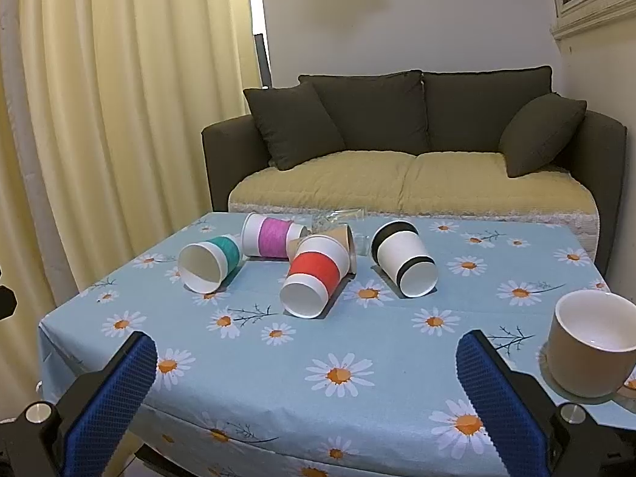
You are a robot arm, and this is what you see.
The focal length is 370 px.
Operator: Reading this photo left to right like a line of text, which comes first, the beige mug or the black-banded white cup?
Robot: the black-banded white cup
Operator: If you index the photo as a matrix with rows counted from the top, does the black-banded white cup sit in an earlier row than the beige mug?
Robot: yes
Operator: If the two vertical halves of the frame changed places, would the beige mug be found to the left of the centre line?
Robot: yes
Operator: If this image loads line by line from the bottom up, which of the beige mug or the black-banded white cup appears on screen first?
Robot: the beige mug
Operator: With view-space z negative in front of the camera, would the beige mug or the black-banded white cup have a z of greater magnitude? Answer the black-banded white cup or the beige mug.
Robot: the black-banded white cup
